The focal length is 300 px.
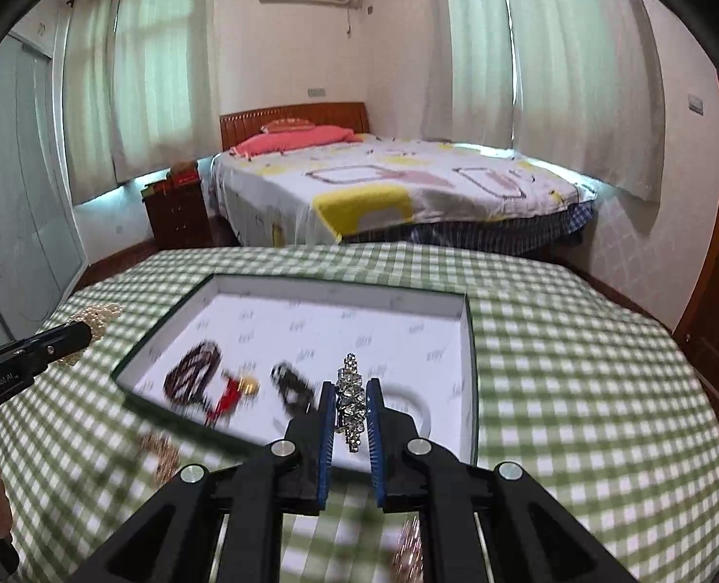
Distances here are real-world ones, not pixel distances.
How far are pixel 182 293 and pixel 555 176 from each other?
155.1 cm

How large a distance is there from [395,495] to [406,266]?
43.2 cm

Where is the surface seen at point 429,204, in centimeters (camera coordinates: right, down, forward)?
(15.9, -20.1, 64.9)

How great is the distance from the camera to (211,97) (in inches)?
68.46

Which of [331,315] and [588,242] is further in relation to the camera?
[588,242]

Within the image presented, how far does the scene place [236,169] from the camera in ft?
4.103

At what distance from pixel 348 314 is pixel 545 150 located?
154.9 cm

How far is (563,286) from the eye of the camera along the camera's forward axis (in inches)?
16.67

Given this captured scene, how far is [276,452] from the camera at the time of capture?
70mm

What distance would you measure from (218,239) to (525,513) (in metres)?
2.336

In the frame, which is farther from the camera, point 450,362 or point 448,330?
point 448,330

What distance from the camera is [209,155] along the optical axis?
1.977 m

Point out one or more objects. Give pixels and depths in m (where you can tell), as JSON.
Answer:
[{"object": "rhinestone hair clip", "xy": [351, 401], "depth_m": 0.117}, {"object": "box", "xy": [309, 329], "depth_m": 0.319}, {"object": "bed", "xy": [406, 189], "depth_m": 0.617}, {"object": "dark bead bracelet", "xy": [191, 370]}]

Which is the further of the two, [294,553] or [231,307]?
[231,307]

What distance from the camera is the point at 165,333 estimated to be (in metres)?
0.293

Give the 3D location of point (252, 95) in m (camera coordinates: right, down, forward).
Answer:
(-0.890, -1.721, 2.024)

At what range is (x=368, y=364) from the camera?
0.272 metres

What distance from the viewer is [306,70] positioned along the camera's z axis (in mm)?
2145
